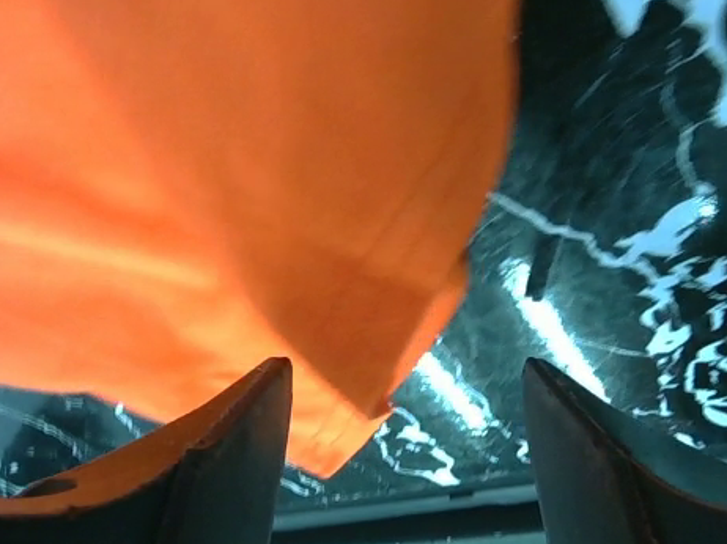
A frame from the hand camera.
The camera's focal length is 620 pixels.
Between point (101, 406) and point (417, 21), the one lying at greater depth is point (101, 406).
Point (389, 211) appears at a camera distance of 0.13 meters.
The scene depth at point (121, 543) is 0.06 meters.
Out of point (721, 390) and point (120, 368), closest to the camera is point (721, 390).
The z-distance from the camera to point (47, 510) is 0.06 meters.
Measured point to point, point (417, 21) and point (721, 390) are 0.13 meters apart.
